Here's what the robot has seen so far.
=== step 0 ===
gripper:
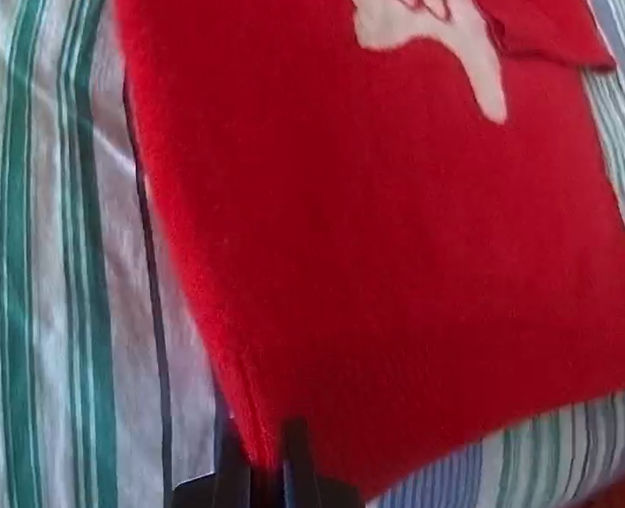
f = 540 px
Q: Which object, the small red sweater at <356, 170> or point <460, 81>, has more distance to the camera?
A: point <460, 81>
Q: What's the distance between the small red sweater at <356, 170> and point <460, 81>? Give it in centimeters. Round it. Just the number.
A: 11
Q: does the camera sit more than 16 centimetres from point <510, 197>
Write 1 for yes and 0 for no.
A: 1
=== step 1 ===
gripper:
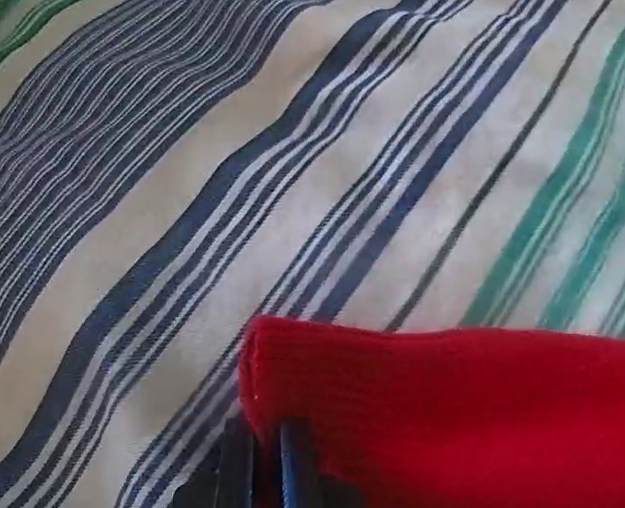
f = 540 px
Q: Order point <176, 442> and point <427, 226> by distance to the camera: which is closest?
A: point <176, 442>
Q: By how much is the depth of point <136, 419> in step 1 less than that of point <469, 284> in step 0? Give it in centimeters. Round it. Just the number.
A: 10
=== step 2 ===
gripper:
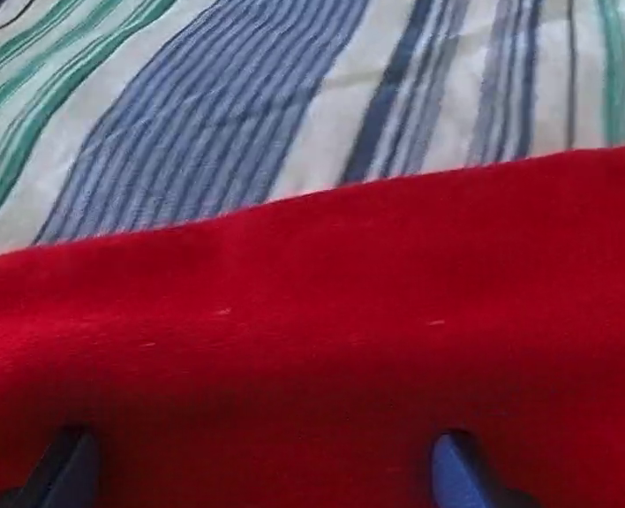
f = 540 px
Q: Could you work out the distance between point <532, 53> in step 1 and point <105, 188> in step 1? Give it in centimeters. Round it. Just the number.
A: 14
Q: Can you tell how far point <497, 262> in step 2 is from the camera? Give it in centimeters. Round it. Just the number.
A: 12
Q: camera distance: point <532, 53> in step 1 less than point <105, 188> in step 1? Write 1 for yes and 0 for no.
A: 0
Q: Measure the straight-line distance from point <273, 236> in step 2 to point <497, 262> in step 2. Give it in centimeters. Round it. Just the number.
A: 5
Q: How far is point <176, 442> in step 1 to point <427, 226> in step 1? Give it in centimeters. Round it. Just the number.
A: 8
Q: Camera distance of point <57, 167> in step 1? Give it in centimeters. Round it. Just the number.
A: 13
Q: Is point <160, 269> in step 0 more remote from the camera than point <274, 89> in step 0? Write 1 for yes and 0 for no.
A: 0
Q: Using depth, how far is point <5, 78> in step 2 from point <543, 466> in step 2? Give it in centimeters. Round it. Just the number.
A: 19
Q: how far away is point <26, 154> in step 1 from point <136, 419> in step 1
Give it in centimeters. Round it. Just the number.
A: 8
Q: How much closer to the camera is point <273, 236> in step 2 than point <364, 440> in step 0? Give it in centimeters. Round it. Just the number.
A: 4
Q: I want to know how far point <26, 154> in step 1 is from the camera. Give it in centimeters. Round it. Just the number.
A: 14
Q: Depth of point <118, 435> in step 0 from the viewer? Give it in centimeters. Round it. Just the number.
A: 13
